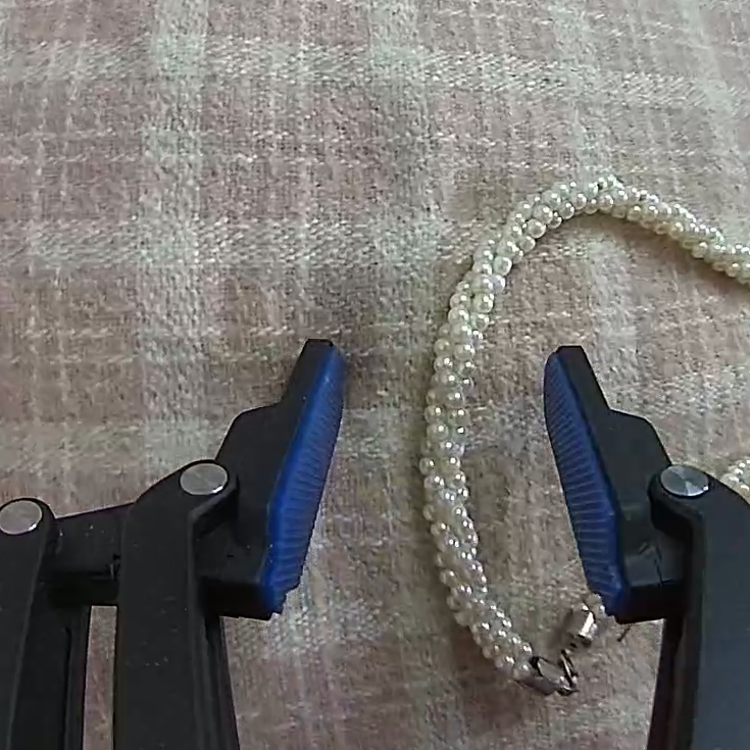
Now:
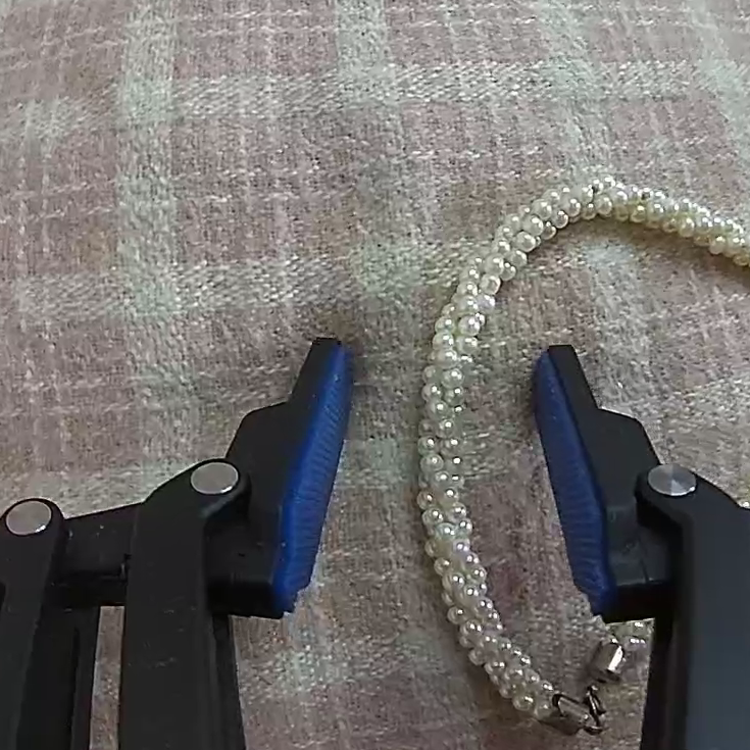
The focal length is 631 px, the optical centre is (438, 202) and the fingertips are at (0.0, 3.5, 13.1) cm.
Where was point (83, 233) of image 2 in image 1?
[104, 180]
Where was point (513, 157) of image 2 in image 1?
[525, 149]
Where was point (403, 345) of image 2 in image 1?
[416, 316]
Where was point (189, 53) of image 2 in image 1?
[224, 11]
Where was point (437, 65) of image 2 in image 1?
[461, 54]
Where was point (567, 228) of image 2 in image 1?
[571, 219]
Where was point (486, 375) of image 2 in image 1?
[490, 350]
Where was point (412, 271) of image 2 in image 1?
[429, 245]
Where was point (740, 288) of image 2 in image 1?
[715, 291]
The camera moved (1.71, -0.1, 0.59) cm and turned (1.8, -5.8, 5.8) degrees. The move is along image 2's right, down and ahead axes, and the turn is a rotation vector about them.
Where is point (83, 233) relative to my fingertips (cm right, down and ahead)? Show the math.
In image 1: (104, 180)
Lens distortion: too large to triangulate
Depth ≈ 11.3 cm
Right of the camera ≈ -7.2 cm
Down from the camera ≈ 0.6 cm
From the fingertips = (right, down, depth) − fingertips = (-7.2, 0.6, 11.3) − (0.0, 3.5, 13.1) = (-7.2, -2.9, -1.8) cm
Between the fingers? no
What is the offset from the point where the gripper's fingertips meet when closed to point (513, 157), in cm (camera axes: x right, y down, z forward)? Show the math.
In image 1: (525, 149)
Lens distortion: small
Without the rotation = (525, 149) rotated by (-1.8, 5.8, -5.8) degrees = (586, 156)
Disparity in x = 586 − 513 = 73 px
Pixels from centre = 586 − 438 = 148 px
Depth = (focal length × move right − pixels from centre × move ahead) / disparity = (631 × 1.71 − 148 × 0.59) / 73 = (1079.01 − 87.32) / 73 = 991.69 / 73 = 13.6 cm
Right of the camera = (x − centre x) × depth / focal length = (513 − 438) × 13.6 / 631 = 1.6 cm
Down from the camera = (y − centre y) × depth / focal length = (157 − 202) × 13.6 / 631 = -1.0 cm
From the fingertips = (right, down, depth) − fingertips = (1.6, -1.0, 13.6) − (0.0, 3.5, 13.1) = (1.6, -4.5, 0.5) cm
Between the fingers? no
